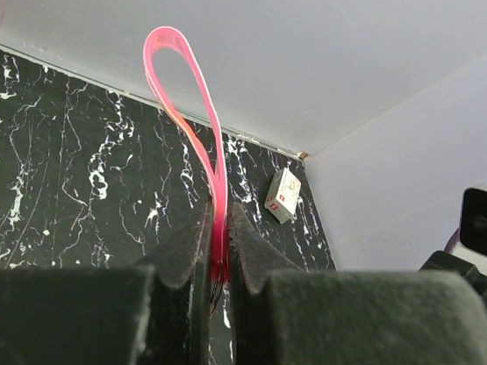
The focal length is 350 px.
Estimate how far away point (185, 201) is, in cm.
55.6
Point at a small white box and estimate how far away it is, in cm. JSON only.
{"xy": [282, 196], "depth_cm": 68.8}
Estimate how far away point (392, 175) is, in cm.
76.7
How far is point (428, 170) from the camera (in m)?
0.712
